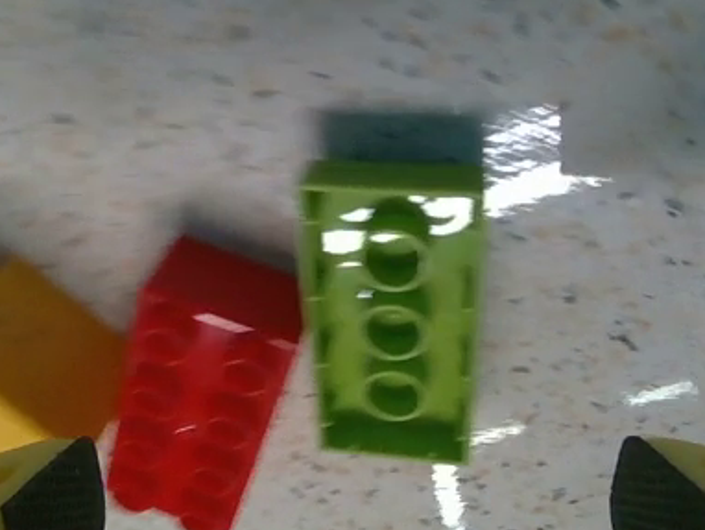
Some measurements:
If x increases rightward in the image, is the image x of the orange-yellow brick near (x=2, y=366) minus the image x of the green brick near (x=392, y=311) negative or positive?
negative
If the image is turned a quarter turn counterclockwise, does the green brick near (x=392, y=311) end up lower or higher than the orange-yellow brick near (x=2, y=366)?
higher
